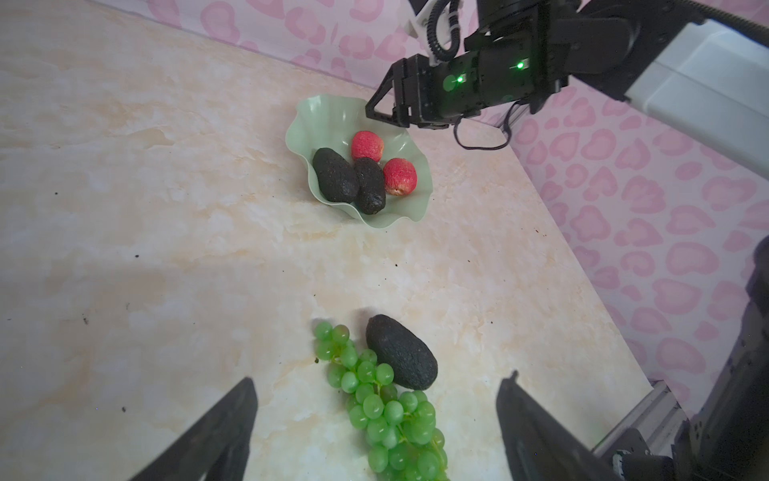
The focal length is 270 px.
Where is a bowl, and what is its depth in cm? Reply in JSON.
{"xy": [332, 117], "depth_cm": 41.9}
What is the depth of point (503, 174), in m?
0.700
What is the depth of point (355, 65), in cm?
58.4
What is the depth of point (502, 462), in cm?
33.1
